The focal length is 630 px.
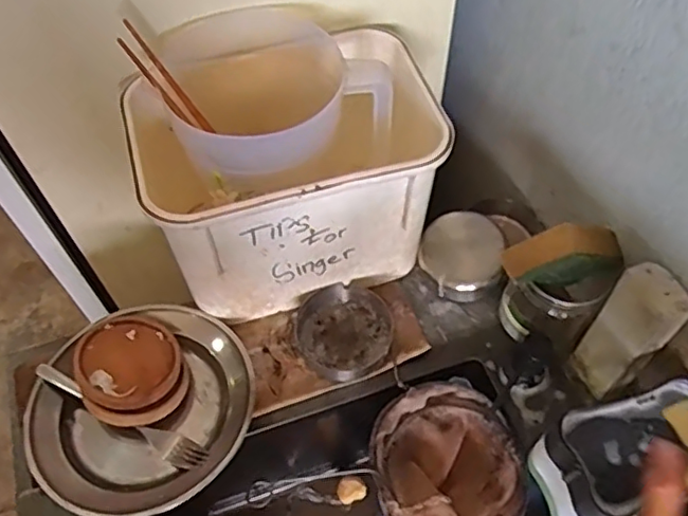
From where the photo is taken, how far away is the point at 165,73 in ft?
1.832

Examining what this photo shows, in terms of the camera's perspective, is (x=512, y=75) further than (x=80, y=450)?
Yes

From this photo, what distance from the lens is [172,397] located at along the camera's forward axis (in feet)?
1.992

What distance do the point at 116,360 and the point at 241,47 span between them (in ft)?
1.065

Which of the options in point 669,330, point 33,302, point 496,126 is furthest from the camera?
point 33,302

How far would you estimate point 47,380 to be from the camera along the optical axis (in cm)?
62.0

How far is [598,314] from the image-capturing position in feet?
1.984

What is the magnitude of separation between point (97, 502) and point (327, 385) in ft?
0.773

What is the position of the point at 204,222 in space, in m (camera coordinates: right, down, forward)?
(-0.113, -0.029, 0.507)

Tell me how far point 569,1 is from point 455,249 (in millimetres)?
266

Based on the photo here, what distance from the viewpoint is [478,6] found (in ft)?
2.364

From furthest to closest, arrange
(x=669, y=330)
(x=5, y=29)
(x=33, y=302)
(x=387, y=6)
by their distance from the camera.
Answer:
(x=33, y=302) → (x=387, y=6) → (x=5, y=29) → (x=669, y=330)

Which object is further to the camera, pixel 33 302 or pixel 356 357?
pixel 33 302

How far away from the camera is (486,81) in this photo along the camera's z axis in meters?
0.750

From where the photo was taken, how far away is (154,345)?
631mm

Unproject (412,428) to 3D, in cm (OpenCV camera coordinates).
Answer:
(6.7, 16.8, 61.5)

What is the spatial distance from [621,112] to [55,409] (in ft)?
1.946

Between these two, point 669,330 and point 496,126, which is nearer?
point 669,330

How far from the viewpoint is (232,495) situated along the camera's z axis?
0.786 m

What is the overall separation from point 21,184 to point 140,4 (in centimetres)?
24.2

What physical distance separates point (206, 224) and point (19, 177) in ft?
1.006

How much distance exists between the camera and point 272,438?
822 mm

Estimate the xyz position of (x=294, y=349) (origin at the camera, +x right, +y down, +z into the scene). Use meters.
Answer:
(-0.052, 0.096, 0.660)
